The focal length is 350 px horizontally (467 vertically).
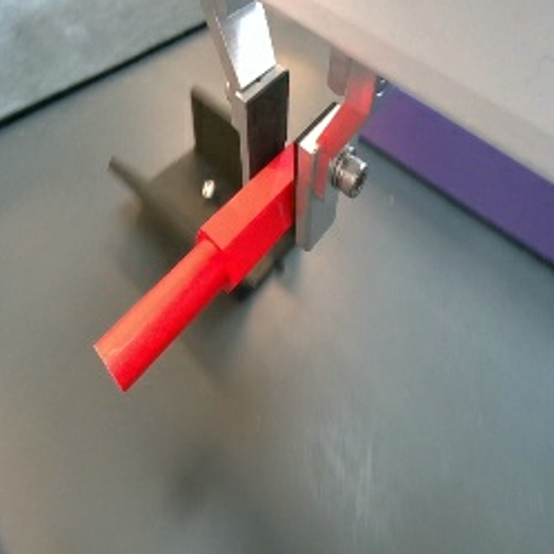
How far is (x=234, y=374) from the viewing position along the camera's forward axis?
0.215 m

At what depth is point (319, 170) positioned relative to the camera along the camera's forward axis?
0.406ft

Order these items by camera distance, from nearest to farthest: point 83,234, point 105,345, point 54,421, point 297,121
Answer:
point 105,345
point 54,421
point 83,234
point 297,121

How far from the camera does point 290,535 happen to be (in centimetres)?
17.4

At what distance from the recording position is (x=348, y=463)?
19.4 cm

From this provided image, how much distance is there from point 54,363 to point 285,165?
172 millimetres

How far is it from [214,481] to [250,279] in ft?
0.328

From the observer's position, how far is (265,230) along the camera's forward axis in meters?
0.141

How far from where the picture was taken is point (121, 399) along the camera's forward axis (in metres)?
0.201

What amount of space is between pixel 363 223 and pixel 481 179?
0.098 m

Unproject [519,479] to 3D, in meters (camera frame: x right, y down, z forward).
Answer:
(0.136, 0.085, 0.197)

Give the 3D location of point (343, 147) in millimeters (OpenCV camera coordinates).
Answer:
(23, -34, 122)

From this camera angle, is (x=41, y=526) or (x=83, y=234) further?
(x=83, y=234)

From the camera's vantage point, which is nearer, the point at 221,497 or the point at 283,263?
the point at 221,497

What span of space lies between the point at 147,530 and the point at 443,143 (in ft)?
0.971

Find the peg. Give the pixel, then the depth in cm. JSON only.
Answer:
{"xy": [201, 281], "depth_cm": 13.0}

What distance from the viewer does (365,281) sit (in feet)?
0.848

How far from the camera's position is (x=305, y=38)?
44.6 cm
